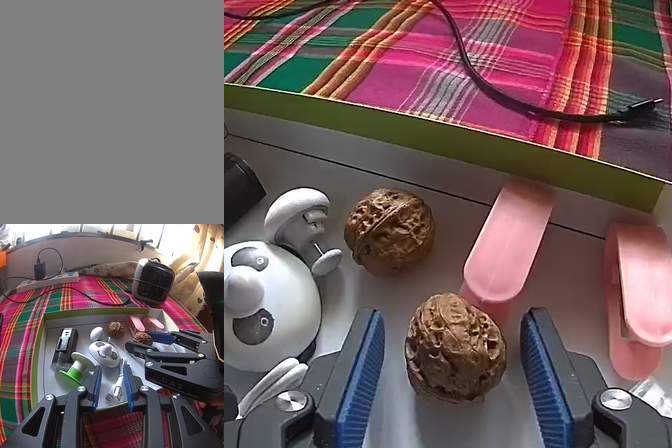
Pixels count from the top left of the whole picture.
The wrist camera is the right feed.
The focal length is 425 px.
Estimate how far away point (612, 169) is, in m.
0.125
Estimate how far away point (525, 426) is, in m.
0.110
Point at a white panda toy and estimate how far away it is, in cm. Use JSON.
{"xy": [259, 303], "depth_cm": 11.7}
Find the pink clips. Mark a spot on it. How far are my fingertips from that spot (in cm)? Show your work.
Where the fingertips would meet: pixel (451, 330), depth ~ 12.9 cm
Pink clips: pixel (507, 247), depth ~ 12.2 cm
Ahead = object depth - fingertip depth = 12.2 - 12.9 = -0.7 cm
Right of the fingertips ~ 1.6 cm
Down from the fingertips ~ -2.7 cm
Straight-line distance = sqrt(ahead**2 + right**2 + down**2) = sqrt((-0.7)**2 + 1.6**2 + (-2.7)**2) = 3.2 cm
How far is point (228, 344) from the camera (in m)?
0.111
